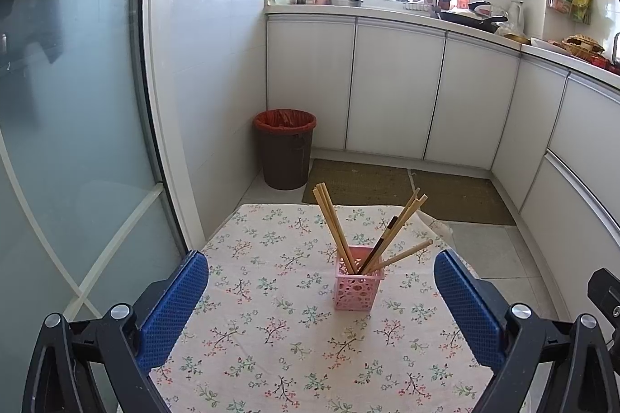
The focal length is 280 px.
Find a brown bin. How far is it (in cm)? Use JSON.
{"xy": [285, 148], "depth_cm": 111.3}
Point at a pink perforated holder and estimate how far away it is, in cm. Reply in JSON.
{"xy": [357, 279], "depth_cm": 41.6}
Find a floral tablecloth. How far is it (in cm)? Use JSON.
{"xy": [278, 356], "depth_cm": 37.6}
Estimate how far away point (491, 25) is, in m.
1.025
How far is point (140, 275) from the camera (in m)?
0.390
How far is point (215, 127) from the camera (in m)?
0.851
